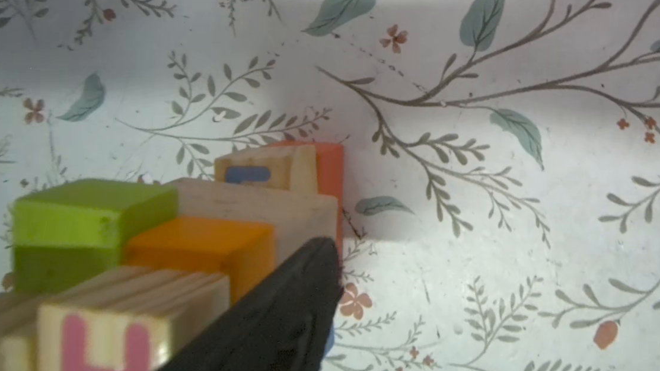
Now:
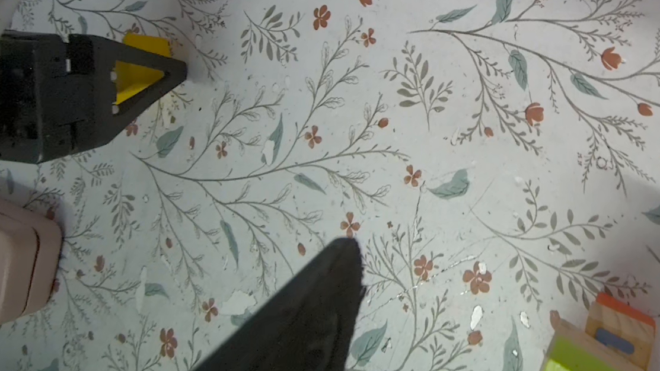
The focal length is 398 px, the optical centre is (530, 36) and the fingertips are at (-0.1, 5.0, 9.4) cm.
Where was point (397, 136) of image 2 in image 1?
[0, 70]
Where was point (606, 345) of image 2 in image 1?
[238, 182]
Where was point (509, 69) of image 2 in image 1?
out of view
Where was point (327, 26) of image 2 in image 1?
out of view
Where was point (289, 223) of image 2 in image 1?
out of view
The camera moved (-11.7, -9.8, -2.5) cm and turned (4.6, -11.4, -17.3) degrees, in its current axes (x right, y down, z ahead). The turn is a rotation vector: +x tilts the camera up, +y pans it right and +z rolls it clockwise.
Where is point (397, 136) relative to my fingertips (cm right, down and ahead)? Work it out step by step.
Same point in image 1: (0, 70)
Lens distortion: small
With the camera's turn undone = (0, 70) rotated by (-4.6, 11.4, 17.3) degrees = (183, -26)
Shift in x = 183 - 397 = -214 px
Pixels from centre = 183 - 530 = -347 px
Depth = (focal length * move right - pixels from centre * move ahead) / shift = (398 * (-11.7) - (-347) * (-2.5)) / (-214) = (-4656.6 - 867.5) / (-214) = -5524.1 / (-214) = 25.8 cm
Right of the camera ≈ -8.6 cm
Down from the camera ≈ 6.1 cm
Offset = (right, down, depth) - fingertips = (-8.6, 6.1, 25.8) - (-0.1, 5.0, 9.4) = (-8.5, 1.1, 16.4) cm
Would the fingertips close on that exact spot? no
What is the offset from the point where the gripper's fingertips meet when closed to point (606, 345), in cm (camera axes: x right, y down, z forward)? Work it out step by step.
Same point in image 1: (238, 182)
Lens distortion: small
With the camera's turn undone = (238, 182) rotated by (-4.6, 11.4, 17.3) degrees = (310, 124)
Shift in x = 310 - 606 = -296 px
Pixels from centre = 310 - 530 = -220 px
Depth = (focal length * move right - pixels from centre * move ahead) / shift = (398 * (-11.7) - (-220) * (-2.5)) / (-296) = (-4656.6 - 550) / (-296) = -5206.6 / (-296) = 17.6 cm
Right of the camera ≈ 3.4 cm
Down from the camera ≈ 12.8 cm
Offset = (right, down, depth) - fingertips = (3.4, 12.8, 17.6) - (-0.1, 5.0, 9.4) = (3.5, 7.8, 8.2) cm
Would the fingertips close on that exact spot? no
